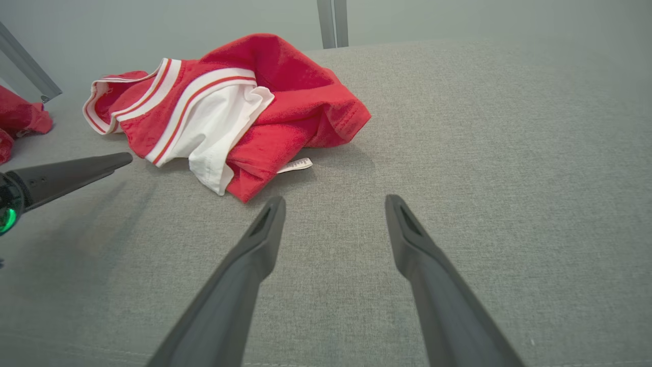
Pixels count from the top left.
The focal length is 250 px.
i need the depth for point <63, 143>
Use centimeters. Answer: 33.4 cm
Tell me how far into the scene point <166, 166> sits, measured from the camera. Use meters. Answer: 0.270 m
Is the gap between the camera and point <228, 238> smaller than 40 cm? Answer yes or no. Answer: yes
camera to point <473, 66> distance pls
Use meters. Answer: 0.338 m
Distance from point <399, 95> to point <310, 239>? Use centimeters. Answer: 20.8 cm
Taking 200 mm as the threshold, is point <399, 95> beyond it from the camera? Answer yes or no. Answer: yes
